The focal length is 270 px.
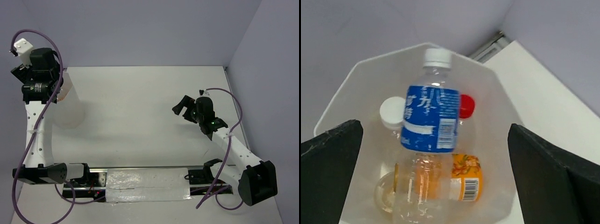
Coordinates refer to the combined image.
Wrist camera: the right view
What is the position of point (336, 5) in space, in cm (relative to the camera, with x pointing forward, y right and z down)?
(27.3, -11.8, -11.0)

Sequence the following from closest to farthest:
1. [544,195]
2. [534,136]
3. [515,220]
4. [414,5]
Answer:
1. [544,195]
2. [534,136]
3. [414,5]
4. [515,220]

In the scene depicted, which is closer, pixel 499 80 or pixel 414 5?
pixel 499 80

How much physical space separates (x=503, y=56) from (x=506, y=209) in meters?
0.476

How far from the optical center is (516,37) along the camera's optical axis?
68.7cm

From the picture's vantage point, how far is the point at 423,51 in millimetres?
340

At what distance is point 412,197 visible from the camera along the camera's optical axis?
282 mm

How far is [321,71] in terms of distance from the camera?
338 millimetres

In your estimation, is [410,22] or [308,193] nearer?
[308,193]

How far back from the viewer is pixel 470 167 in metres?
0.342

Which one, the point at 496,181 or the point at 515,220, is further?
the point at 515,220

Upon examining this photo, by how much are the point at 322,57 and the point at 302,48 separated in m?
0.036

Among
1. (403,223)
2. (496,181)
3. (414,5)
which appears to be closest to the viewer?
(403,223)

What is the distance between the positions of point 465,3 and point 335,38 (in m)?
0.247

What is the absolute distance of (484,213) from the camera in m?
0.282

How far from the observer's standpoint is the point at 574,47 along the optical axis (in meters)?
0.574

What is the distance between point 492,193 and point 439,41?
31.1cm

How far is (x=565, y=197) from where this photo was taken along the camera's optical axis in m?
0.081

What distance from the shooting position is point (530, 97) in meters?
0.639

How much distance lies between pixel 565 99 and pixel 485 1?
30.7 cm

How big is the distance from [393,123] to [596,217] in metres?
0.287

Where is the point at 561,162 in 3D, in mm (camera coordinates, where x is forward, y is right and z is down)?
(90, 36, 17)

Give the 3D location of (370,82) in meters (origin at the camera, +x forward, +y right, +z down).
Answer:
(0.330, -0.098, -0.037)
